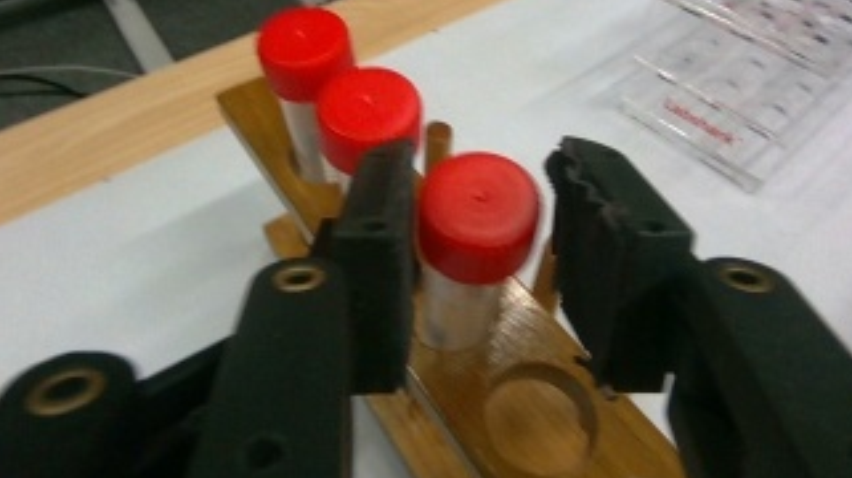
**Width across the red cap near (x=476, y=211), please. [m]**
0.017

